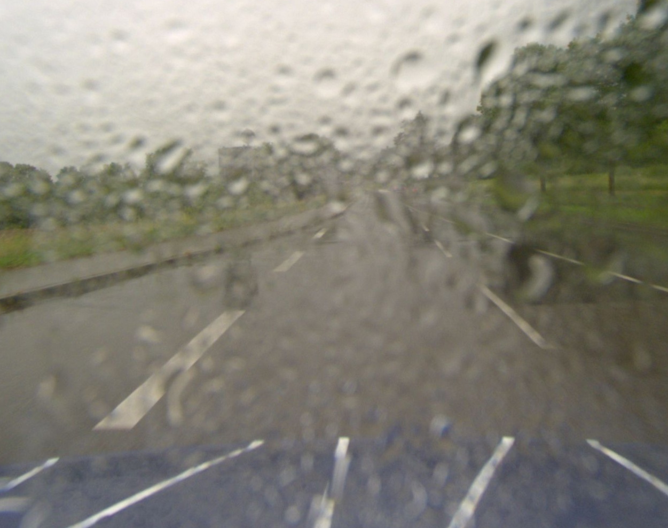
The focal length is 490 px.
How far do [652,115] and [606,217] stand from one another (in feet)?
47.3

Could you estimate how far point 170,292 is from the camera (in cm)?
855

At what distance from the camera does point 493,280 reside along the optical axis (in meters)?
8.53

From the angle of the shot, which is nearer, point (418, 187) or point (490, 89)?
point (490, 89)

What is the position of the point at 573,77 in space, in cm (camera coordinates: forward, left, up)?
(2570, -1342, 1046)

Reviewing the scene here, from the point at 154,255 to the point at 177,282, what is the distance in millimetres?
1640

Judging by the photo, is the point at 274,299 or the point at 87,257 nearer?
the point at 274,299

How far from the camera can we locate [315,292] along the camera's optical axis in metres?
7.89

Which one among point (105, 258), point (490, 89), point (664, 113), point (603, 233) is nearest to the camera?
point (105, 258)

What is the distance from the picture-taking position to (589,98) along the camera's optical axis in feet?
82.1

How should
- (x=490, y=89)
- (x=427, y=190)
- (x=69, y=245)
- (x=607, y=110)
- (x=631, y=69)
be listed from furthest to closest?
(x=427, y=190) > (x=490, y=89) > (x=607, y=110) > (x=631, y=69) > (x=69, y=245)

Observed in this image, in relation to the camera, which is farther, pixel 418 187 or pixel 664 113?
pixel 418 187

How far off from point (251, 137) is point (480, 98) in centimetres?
2414

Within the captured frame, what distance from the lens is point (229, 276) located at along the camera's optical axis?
9.74m

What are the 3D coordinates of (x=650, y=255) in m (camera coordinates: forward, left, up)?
(14.69, -9.63, 0.33)

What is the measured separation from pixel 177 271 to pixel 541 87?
102 ft

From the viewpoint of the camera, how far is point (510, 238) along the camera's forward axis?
13.8m

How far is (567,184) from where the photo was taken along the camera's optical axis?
143 feet

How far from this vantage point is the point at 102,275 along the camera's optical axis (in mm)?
9790

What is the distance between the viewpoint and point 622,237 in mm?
16104

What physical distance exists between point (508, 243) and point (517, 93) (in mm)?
25253

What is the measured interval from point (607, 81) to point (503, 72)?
964cm

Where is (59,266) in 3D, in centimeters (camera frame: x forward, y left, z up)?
(1064, 586, 2)
